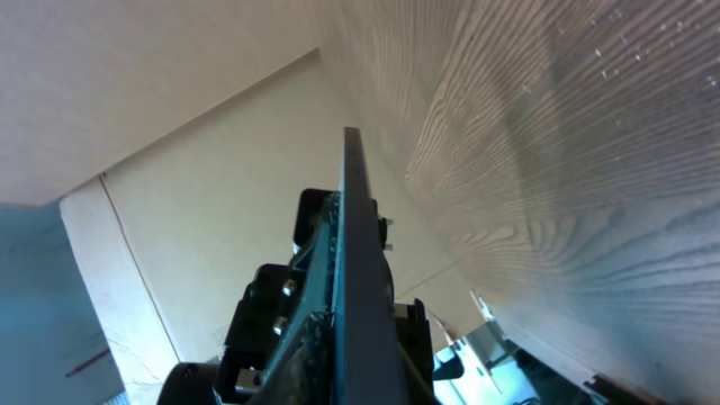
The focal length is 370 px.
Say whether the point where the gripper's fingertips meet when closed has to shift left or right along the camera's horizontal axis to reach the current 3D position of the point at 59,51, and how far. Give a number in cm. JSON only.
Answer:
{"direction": "left", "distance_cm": 44.0}

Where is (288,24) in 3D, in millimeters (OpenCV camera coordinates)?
(-138, -358, 738)

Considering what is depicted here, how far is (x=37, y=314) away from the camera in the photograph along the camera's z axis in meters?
2.88

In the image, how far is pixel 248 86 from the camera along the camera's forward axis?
85.7 cm

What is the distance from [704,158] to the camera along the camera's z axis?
0.16 m

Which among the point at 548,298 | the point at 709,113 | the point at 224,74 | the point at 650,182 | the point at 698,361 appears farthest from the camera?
the point at 224,74

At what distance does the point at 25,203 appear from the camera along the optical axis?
2.680 feet

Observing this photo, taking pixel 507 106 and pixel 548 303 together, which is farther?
pixel 548 303

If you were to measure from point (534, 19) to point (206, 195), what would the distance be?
880 millimetres

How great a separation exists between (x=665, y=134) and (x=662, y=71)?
3.1 cm

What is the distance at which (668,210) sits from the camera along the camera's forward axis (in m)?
0.19

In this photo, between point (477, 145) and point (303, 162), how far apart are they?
61.8 cm

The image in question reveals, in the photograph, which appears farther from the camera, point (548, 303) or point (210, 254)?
point (210, 254)

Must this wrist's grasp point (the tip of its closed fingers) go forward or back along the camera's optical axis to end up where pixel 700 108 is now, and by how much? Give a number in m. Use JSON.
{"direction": "forward", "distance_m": 0.051}

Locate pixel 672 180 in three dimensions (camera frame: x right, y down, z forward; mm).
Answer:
(154, -10, 176)

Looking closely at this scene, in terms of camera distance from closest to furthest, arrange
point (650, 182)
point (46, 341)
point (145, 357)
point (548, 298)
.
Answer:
point (650, 182) → point (548, 298) → point (145, 357) → point (46, 341)

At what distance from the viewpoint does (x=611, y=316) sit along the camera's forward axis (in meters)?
0.30

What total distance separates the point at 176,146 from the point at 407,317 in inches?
36.40

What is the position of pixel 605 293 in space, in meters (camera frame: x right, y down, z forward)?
(0.202, 0.075, 0.293)

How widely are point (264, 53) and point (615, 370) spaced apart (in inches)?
30.87

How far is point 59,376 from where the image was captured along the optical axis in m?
2.76

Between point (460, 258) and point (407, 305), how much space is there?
571 mm

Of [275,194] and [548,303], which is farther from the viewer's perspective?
[275,194]

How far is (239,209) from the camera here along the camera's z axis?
920 millimetres

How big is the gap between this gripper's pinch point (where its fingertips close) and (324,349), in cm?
2.5

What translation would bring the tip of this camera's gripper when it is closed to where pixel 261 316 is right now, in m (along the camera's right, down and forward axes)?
(-0.048, 0.024, 0.090)

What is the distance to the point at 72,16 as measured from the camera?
49.9 centimetres
